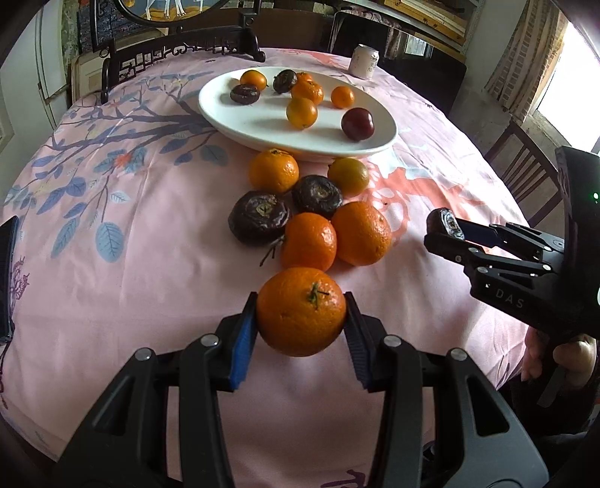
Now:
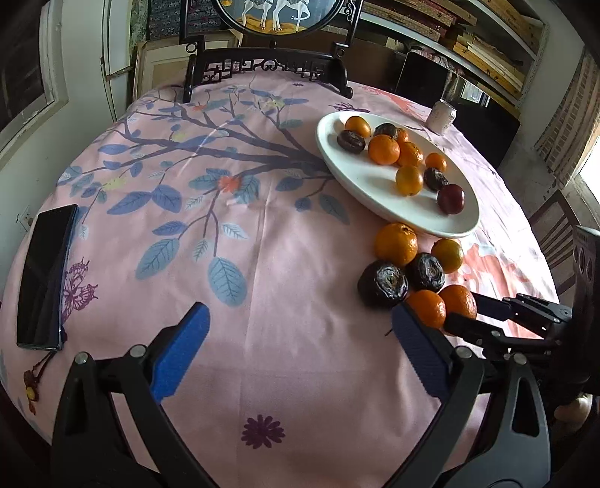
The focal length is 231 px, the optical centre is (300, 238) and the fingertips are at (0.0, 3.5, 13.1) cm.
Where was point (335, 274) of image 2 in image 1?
[207, 216]
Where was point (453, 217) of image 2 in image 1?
[364, 142]
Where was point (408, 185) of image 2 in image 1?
[298, 117]
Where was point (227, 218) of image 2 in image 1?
[116, 188]
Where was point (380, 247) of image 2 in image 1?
[253, 179]
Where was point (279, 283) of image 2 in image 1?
[151, 233]
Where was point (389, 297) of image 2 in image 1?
[261, 226]
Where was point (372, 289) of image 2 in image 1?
[241, 222]
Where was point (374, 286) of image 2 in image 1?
[241, 218]
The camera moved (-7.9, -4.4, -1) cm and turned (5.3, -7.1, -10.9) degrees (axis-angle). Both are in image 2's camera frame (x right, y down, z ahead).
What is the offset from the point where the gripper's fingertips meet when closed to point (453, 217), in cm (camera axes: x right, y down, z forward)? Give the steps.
Same point in image 1: (364, 142)
Lens distortion: too large to triangulate
Depth by eye ≈ 26.2 cm
Right of the camera ≈ 20.9 cm
Down from the camera ≈ -2.8 cm
From the fingertips = (right, down, depth) - fingertips = (20.9, -2.8, 26.2) - (0.0, 3.5, 13.1) = (20.9, -6.3, 13.1) cm
Between the fingers? no
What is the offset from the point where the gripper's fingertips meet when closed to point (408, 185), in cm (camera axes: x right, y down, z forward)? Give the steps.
Same point in image 1: (298, 117)
Lens distortion: too large to triangulate
Depth by eye ≈ 24.9 cm
Right of the camera ≈ 12.9 cm
Down from the camera ≈ -6.2 cm
From the fingertips = (right, down, depth) - fingertips = (12.9, -6.2, 24.9) - (0.0, 3.5, 13.1) = (12.9, -9.7, 11.8) cm
Between the fingers? no
